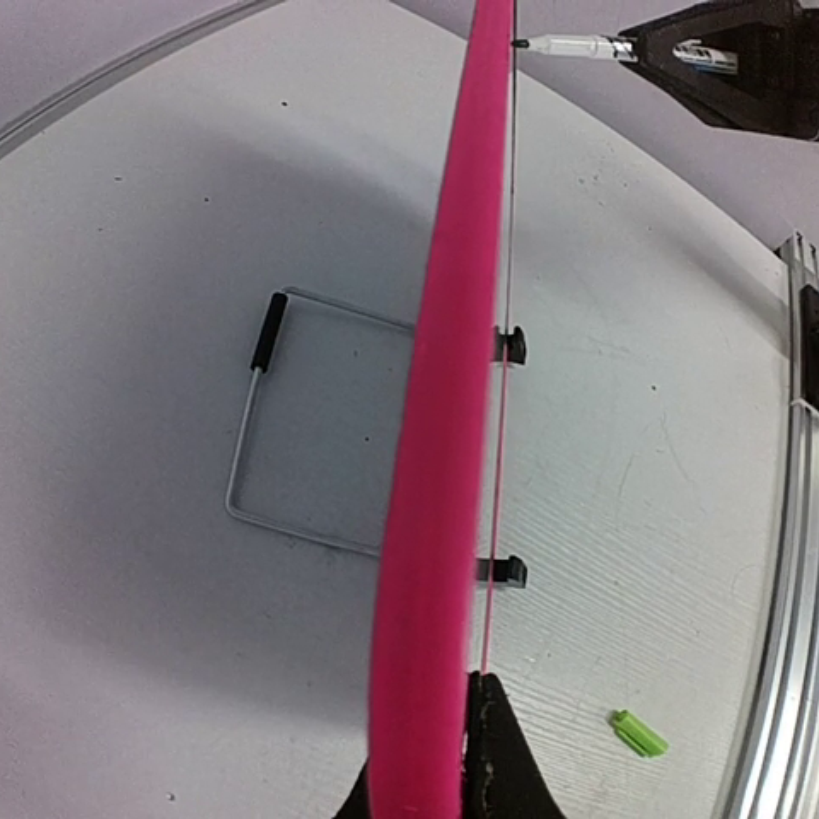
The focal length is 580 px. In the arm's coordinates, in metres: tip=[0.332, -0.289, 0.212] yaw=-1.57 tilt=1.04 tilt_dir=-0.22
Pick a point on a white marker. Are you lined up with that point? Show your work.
White marker: at (596, 46)
Where the gripper would land if lowered vertically: (313, 704)
Error right in the picture ≈ 0.046 m
Error up in the picture ≈ 0.212 m
Picture right, in the arm's axes = (cos(yaw), sin(yaw)) = (cos(-1.57), sin(-1.57)) = (0.001, -1.000)
Picture up, in the arm's axes = (-sin(yaw), cos(yaw)) = (1.000, 0.001)
Move = error right × picture right + error up × picture up = 0.046 × (0.001, -1.000) + 0.212 × (1.000, 0.001) = (0.212, -0.046) m
New position = tip + move = (0.332, -0.289) + (0.212, -0.046) = (0.544, -0.335) m
Length of the move = √(0.212² + (-0.046)²) = 0.217 m
Lined up (within 0.02 m)? 0.217 ≥ 0.02, so no
